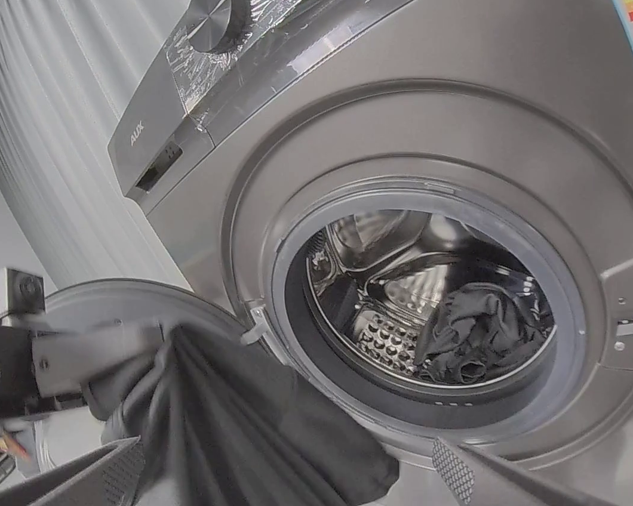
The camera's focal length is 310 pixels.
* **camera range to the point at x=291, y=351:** 404 millimetres
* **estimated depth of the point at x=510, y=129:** 174 millimetres
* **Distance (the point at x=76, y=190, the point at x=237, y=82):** 1952 millimetres
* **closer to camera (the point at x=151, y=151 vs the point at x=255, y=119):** the point at x=255, y=119
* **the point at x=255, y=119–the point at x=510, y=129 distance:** 190 millimetres
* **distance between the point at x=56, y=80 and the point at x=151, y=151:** 1620 millimetres
